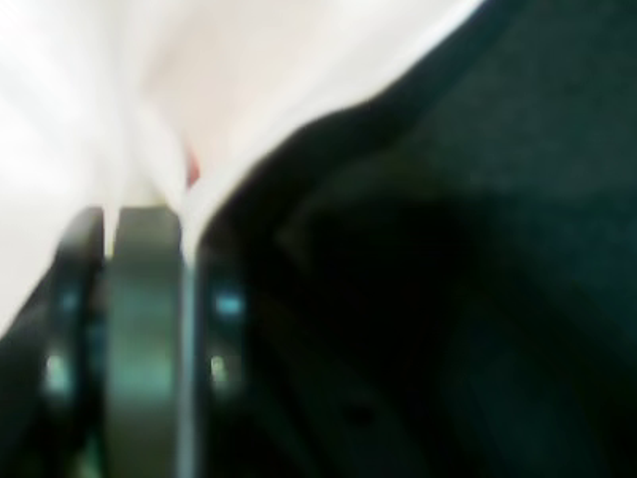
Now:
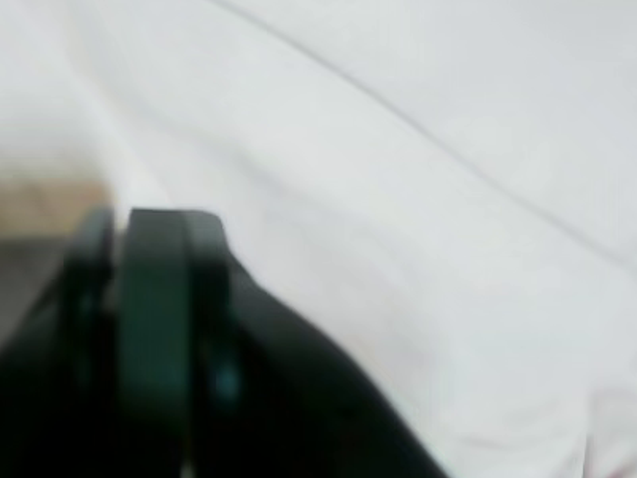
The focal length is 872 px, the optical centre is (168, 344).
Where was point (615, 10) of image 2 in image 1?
out of view
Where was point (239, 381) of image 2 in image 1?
on the gripper
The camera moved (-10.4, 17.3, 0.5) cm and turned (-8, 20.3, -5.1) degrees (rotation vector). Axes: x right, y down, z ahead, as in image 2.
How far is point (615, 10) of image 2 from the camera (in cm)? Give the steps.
Same point in image 1: out of view, so can't triangulate
Depth by eye ≈ 14.2 cm
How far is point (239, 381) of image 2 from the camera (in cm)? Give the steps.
Same point in image 1: it moves with the camera, so can't triangulate
Depth by eye ≈ 9.2 cm
